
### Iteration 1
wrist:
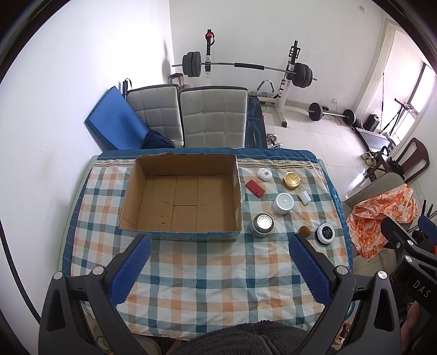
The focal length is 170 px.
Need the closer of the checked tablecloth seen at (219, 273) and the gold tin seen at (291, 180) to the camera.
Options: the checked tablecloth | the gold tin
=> the checked tablecloth

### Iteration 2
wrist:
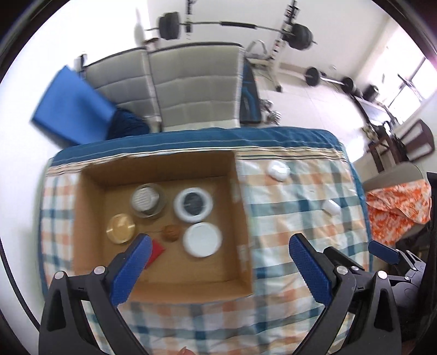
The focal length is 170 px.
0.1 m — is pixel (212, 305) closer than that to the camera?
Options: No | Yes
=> No
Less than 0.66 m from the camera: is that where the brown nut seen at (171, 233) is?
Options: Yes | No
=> Yes
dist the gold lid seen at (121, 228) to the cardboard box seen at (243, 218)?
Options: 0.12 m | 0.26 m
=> 0.26 m
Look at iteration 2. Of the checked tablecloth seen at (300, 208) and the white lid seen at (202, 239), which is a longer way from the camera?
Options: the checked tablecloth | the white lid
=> the checked tablecloth
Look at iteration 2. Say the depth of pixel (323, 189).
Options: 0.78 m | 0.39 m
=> 0.39 m
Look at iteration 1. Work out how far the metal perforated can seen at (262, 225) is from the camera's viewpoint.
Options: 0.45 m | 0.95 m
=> 0.45 m
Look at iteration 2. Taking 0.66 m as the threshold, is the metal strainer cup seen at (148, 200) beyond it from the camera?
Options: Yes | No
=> No
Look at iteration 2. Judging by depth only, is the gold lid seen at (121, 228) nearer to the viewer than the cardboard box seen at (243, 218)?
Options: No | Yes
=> No
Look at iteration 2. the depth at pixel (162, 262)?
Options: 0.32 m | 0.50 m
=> 0.32 m
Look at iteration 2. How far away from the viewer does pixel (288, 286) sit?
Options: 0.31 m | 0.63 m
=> 0.31 m
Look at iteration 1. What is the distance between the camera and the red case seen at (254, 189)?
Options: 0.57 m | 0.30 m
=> 0.57 m
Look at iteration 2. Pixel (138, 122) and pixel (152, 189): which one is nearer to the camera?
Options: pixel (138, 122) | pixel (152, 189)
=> pixel (152, 189)
